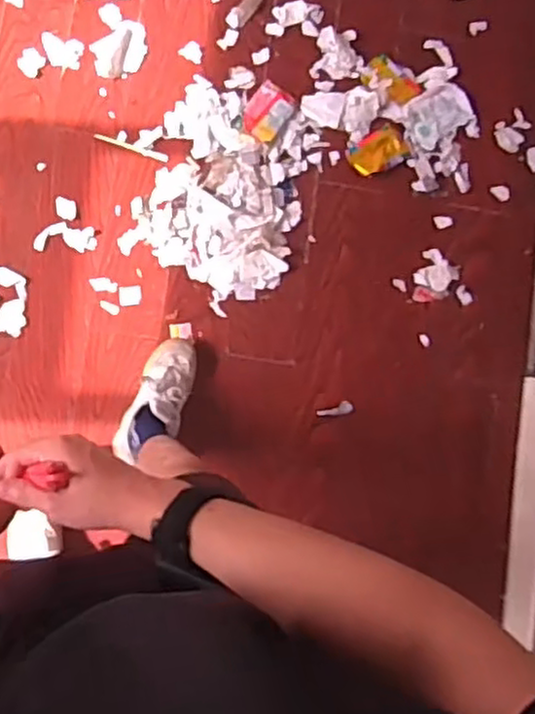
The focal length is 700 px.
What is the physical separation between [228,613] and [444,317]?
1.28 meters

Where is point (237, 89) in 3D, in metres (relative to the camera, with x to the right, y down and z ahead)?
(-0.070, -0.599, 1.512)

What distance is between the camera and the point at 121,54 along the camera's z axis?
142.4 centimetres

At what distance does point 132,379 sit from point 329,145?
0.68 meters

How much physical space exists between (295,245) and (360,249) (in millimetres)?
146

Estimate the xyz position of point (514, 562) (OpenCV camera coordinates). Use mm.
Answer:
(473, 397, 1646)

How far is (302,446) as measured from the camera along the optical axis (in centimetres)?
157.8

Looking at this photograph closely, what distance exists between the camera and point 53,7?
1.38 meters

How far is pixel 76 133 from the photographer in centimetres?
141.0

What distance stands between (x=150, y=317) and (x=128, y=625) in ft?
3.53

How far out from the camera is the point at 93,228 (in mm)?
1432

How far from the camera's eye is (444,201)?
1.65 metres

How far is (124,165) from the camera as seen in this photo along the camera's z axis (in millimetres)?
1451

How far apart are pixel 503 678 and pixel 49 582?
0.40m

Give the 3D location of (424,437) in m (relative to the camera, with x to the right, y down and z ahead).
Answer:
(0.316, 0.155, 1.663)

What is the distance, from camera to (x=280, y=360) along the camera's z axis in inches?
61.36

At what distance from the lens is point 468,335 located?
1652 millimetres
